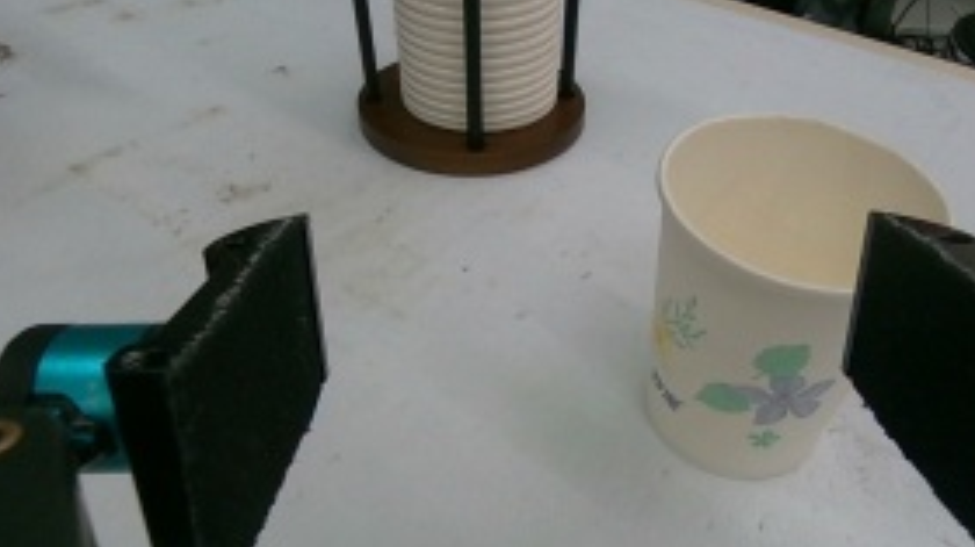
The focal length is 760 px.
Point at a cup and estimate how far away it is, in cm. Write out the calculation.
Position in the image: (774, 182)
Endpoints: (659, 435), (841, 130)
Size in pixels = sqrt((841 - 659)**2 + (435 - 130)**2) = 355 px
True size ~ 9.8 cm
Depth = focal length * true size / size in pixels = 760 * 9.8 / 355 = 21.0 cm
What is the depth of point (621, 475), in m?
0.21
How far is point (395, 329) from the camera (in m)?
0.25
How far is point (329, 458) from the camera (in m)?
0.21
